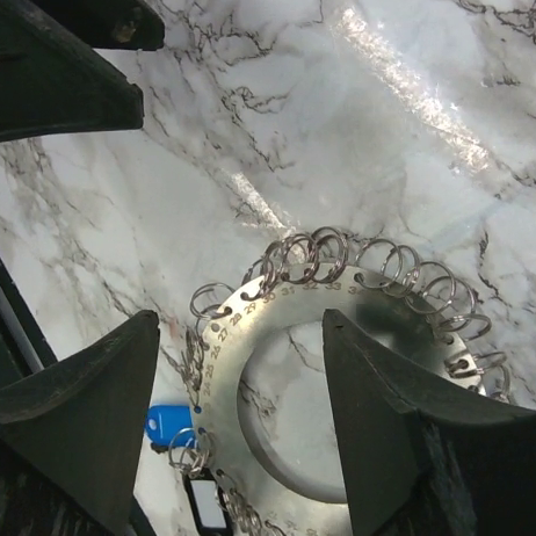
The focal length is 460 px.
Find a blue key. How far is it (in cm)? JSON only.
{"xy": [167, 420], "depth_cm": 25.1}
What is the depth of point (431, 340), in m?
0.192
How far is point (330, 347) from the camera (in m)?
0.130
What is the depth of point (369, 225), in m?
0.203
